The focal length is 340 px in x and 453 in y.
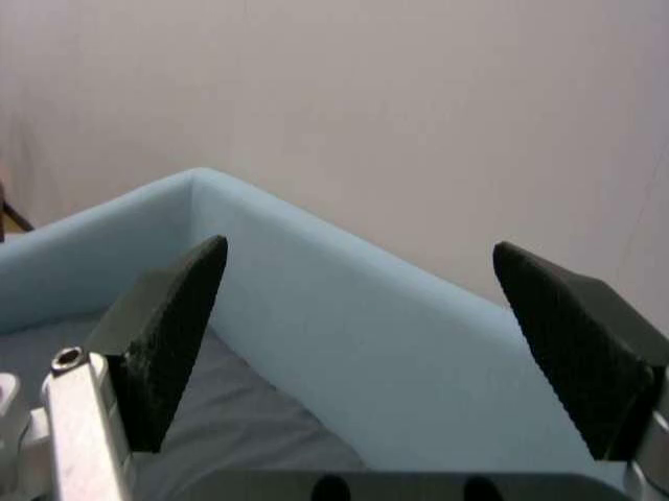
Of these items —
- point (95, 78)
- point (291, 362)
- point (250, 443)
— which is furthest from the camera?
point (95, 78)

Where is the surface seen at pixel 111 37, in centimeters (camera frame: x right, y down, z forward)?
(-98.2, -72.8, 150.2)

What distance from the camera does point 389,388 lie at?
80.3cm

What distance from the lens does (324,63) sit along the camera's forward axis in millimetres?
990

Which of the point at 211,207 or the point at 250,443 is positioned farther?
the point at 211,207

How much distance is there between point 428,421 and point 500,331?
0.22 metres

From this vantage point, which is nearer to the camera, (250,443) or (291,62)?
(250,443)

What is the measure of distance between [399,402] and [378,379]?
6.2cm

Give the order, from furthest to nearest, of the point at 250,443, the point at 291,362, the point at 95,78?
the point at 95,78
the point at 291,362
the point at 250,443

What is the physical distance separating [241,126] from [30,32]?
1634 millimetres

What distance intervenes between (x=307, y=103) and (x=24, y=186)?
212.9cm

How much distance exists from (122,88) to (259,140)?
810 millimetres

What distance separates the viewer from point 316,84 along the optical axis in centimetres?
100.8

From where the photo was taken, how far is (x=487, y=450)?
696mm

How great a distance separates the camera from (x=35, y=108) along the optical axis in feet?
6.34

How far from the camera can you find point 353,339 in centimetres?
84.7

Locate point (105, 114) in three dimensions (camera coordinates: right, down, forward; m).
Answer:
(-1.060, -0.491, 1.578)

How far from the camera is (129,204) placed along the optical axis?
3.032 ft

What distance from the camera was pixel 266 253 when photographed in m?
0.98

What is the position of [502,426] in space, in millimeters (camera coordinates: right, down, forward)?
(348, 263, 680)

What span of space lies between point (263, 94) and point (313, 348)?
0.64 m

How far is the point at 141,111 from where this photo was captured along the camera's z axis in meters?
1.44

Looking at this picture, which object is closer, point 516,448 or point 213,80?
point 516,448
